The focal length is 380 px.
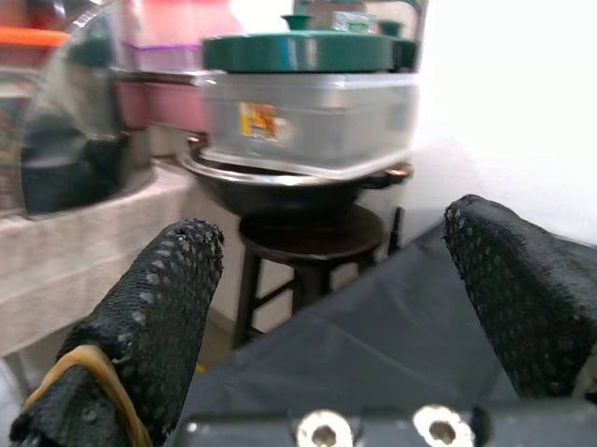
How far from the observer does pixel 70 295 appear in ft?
2.22

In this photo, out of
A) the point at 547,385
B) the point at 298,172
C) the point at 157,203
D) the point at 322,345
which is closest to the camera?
the point at 547,385

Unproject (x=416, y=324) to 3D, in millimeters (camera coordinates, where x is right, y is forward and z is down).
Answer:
(108, 358, 99)

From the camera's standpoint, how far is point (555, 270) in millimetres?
65

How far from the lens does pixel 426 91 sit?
685mm

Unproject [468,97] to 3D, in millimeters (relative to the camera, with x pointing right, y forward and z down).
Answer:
(287, 651, -211)

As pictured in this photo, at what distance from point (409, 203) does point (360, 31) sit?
337 millimetres

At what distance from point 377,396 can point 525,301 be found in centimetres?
23.8

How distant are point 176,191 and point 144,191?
68mm

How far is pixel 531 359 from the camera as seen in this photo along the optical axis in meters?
0.07

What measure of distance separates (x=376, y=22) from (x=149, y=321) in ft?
2.51

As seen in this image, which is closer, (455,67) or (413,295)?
(413,295)

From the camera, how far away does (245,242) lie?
0.60 m

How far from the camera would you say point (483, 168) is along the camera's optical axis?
66.1 centimetres

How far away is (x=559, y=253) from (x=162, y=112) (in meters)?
0.80

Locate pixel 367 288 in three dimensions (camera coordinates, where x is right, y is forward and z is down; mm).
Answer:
(71, 412, 75)

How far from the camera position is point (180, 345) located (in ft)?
0.24

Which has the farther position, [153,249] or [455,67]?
[455,67]

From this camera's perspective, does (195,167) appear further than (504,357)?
Yes

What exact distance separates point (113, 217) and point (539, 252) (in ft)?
2.50

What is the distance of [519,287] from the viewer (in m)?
0.07

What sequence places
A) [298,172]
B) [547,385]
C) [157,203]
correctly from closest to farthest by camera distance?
[547,385] → [298,172] → [157,203]

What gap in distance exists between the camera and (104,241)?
2.330 ft
